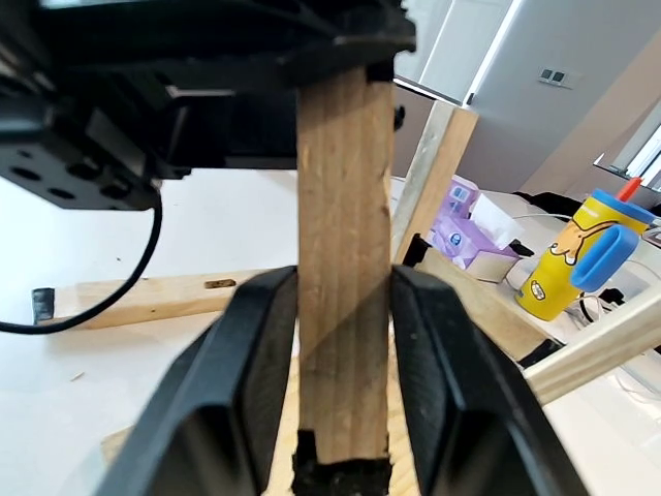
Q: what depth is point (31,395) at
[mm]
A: 198 mm.
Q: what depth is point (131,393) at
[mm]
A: 219 mm.
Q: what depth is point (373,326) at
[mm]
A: 97 mm.
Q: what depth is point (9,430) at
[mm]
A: 179 mm.
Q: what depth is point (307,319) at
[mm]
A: 97 mm.
